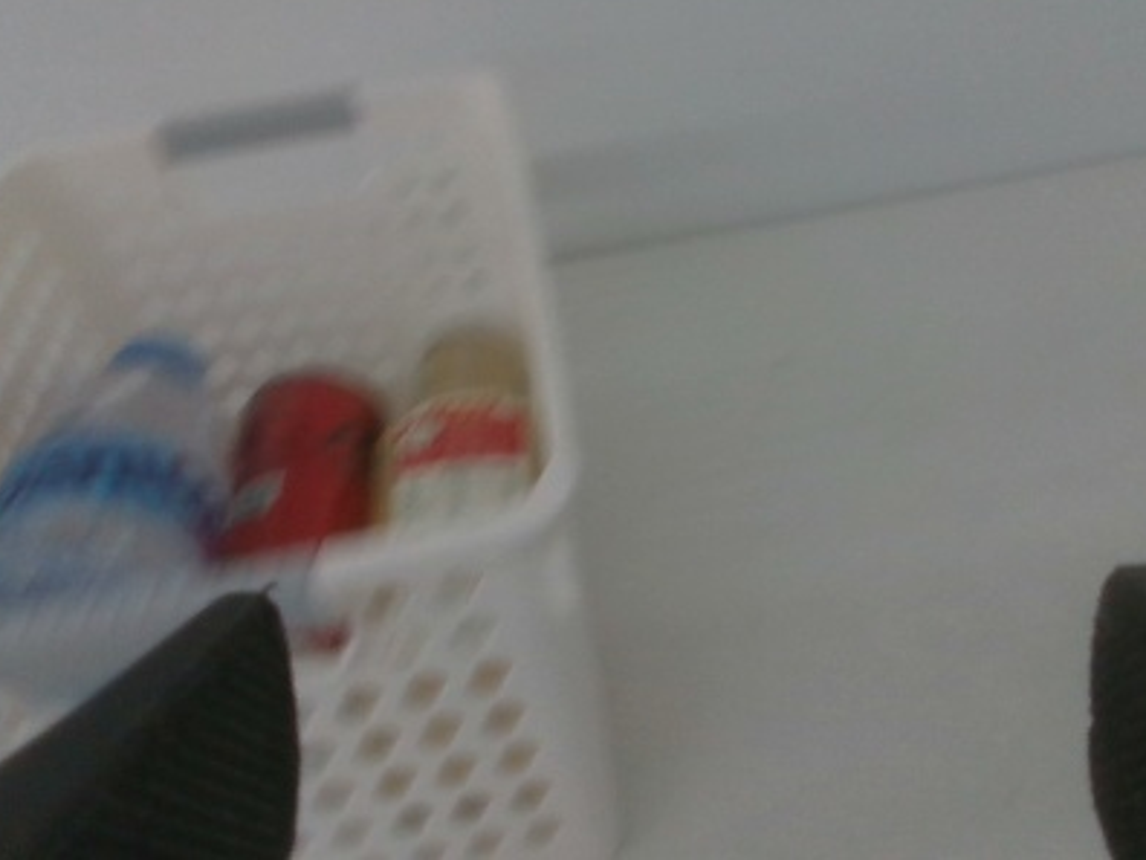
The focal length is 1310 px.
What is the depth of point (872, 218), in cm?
62.5
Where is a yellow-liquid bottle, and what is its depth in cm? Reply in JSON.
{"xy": [461, 421], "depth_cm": 41.1}
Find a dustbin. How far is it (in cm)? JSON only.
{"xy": [461, 670], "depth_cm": 28.8}
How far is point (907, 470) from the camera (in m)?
0.474
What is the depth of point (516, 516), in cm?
26.1
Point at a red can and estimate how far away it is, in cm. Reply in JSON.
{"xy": [305, 461], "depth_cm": 40.8}
